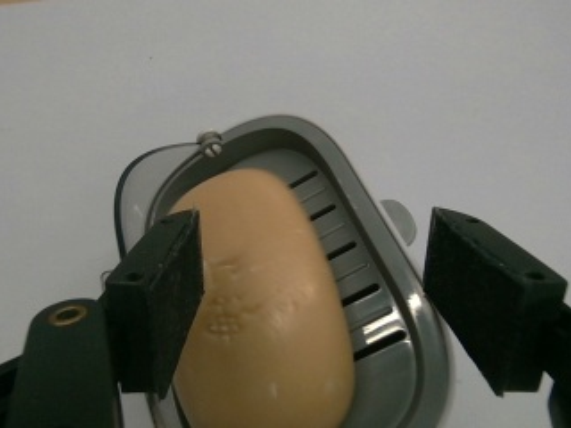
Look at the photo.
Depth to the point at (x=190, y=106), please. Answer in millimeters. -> Looks like 233mm.
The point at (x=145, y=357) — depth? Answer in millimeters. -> I'd estimate 67mm.
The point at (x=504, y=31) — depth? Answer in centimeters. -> About 30cm from the camera.
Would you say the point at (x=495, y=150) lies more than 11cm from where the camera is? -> yep
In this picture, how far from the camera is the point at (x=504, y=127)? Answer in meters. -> Its depth is about 0.24m.
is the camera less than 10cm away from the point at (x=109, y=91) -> nope
